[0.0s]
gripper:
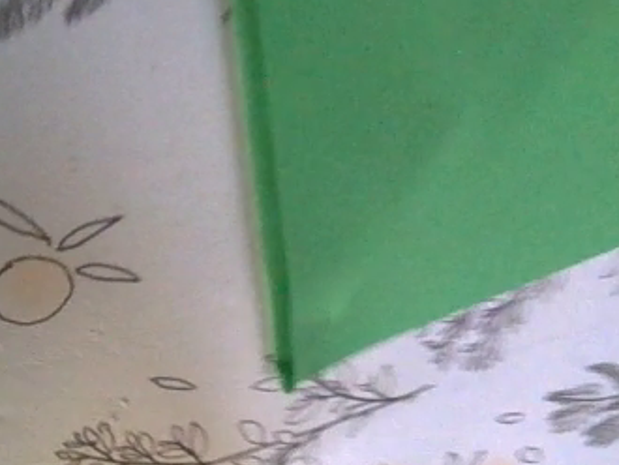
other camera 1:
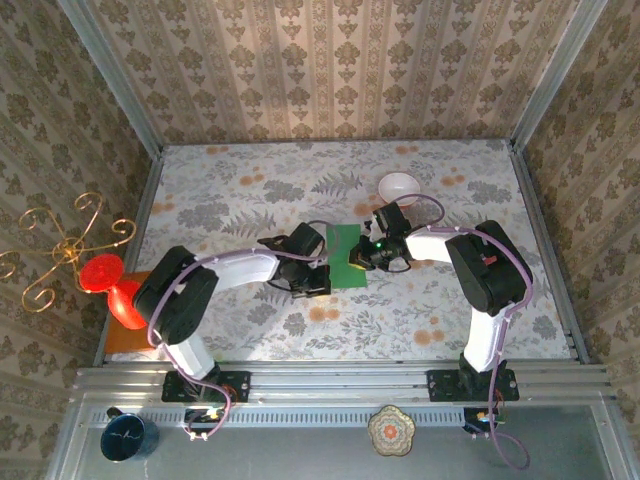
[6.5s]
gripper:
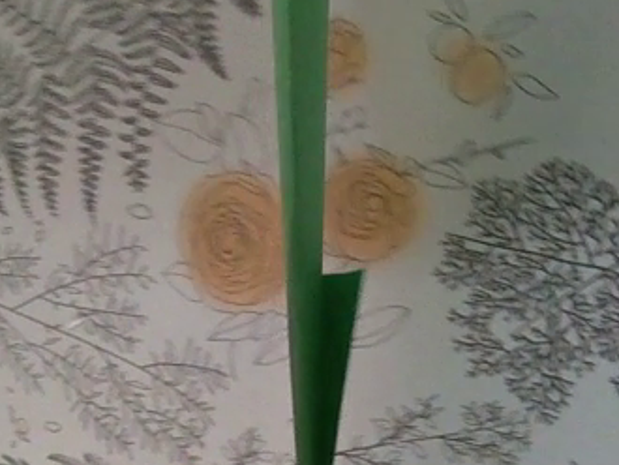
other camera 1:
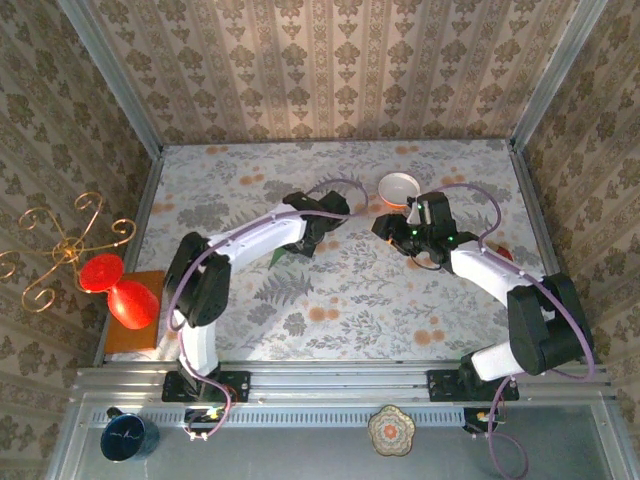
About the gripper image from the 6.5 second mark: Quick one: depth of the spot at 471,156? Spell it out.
Eighteen centimetres.
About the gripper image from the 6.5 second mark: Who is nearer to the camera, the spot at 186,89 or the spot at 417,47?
The spot at 417,47.
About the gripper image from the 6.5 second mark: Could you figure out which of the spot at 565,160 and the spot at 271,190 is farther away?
The spot at 271,190.
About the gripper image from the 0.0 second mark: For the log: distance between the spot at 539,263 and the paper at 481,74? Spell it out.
Three centimetres.
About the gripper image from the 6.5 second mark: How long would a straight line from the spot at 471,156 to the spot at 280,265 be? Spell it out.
Six centimetres.
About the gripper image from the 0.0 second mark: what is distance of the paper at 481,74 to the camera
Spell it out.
Ten centimetres.
